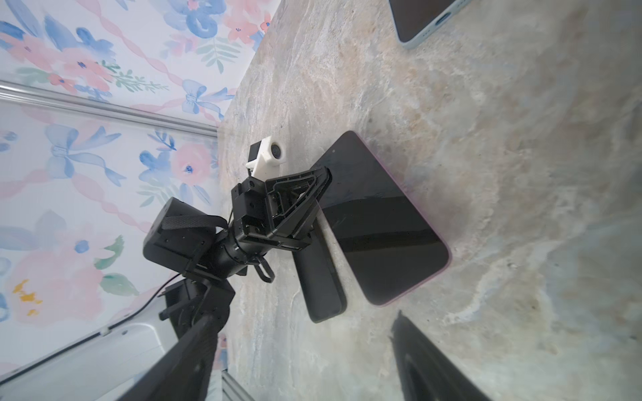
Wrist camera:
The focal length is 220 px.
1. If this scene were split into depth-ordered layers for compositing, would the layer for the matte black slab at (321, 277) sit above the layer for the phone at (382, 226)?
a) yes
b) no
b
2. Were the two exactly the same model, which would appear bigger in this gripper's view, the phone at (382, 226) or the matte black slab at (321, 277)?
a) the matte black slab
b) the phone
b
